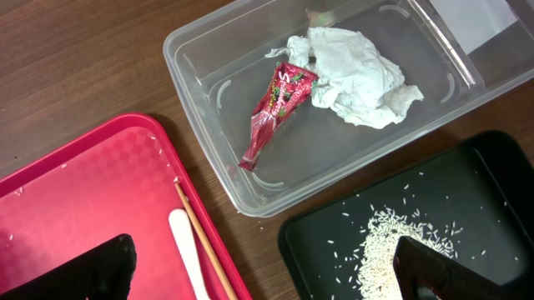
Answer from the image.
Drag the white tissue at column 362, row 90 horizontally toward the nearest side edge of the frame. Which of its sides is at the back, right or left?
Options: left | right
left
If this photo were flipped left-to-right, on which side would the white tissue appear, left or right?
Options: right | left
left
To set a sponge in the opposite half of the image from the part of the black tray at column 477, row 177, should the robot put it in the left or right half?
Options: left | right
left
